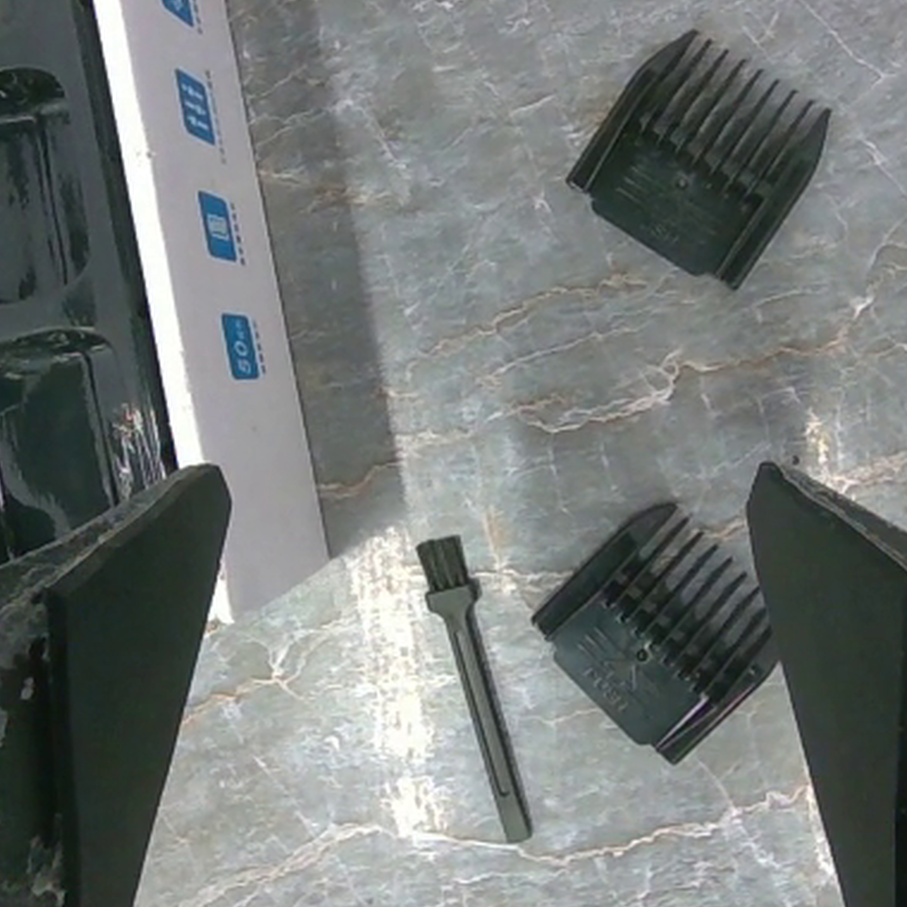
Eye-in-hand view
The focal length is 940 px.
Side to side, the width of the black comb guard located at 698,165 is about 1.9 in.
